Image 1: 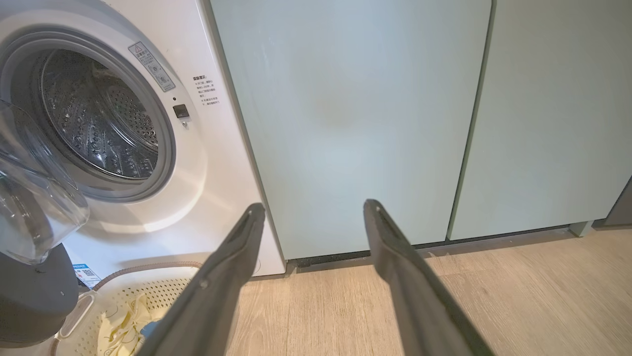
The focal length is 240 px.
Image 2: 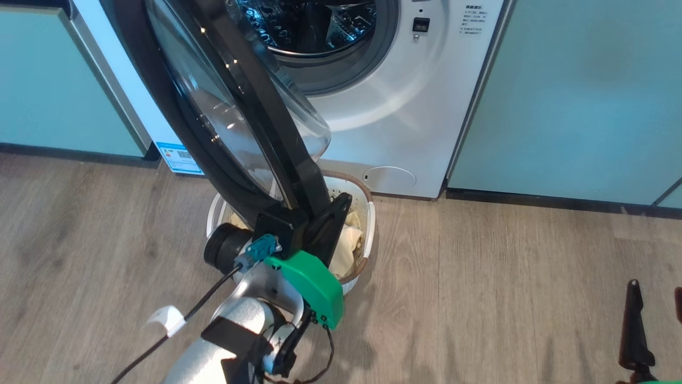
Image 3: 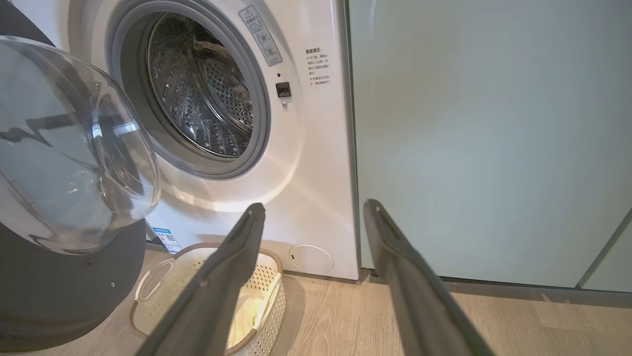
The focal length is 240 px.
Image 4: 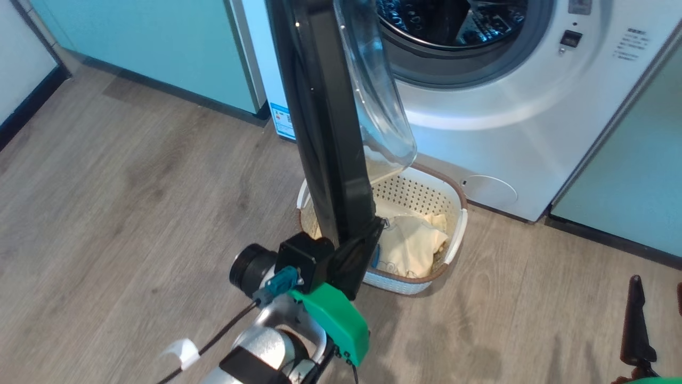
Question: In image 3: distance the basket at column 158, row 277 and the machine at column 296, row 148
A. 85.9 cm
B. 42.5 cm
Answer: B. 42.5 cm

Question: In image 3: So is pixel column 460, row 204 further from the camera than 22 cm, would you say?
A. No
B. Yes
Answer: B. Yes

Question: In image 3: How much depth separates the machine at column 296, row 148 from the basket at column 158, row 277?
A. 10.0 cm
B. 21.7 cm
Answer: A. 10.0 cm

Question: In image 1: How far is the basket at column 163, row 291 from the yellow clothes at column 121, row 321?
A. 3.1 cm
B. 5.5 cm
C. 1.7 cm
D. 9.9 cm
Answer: D. 9.9 cm

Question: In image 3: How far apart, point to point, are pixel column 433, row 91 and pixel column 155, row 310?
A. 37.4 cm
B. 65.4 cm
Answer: B. 65.4 cm

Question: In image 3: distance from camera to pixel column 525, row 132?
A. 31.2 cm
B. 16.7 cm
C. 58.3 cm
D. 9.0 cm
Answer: A. 31.2 cm

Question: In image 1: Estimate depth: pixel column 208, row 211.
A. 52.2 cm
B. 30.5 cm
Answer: A. 52.2 cm

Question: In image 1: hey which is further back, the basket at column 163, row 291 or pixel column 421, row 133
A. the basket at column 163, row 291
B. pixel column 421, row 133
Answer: A. the basket at column 163, row 291

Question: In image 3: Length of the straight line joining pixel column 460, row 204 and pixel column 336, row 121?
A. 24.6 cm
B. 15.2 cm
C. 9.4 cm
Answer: A. 24.6 cm

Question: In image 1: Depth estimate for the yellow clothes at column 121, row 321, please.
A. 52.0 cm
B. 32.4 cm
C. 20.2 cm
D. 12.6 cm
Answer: A. 52.0 cm

